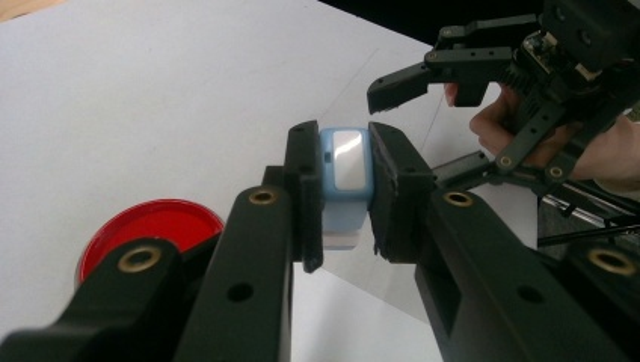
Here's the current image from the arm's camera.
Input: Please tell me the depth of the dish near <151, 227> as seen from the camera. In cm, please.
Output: 18.8
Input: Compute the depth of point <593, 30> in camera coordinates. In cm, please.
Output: 15.3
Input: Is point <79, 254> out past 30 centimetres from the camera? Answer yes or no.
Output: no
